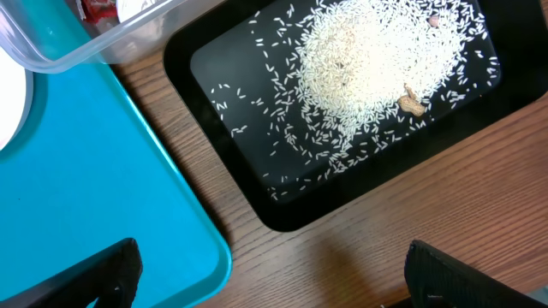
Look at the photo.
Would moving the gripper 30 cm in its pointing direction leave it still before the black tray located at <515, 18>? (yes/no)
No.
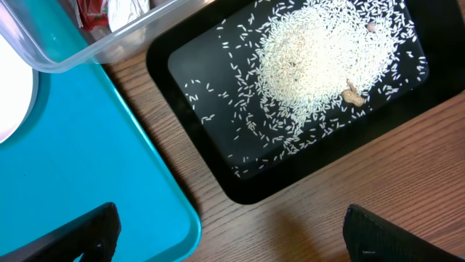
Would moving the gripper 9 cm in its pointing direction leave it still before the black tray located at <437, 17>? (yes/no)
Yes.
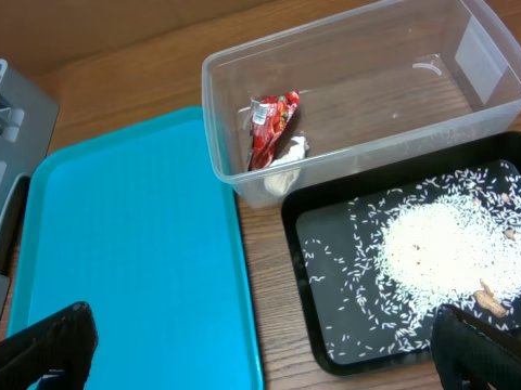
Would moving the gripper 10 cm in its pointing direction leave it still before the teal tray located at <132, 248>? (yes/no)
Yes.
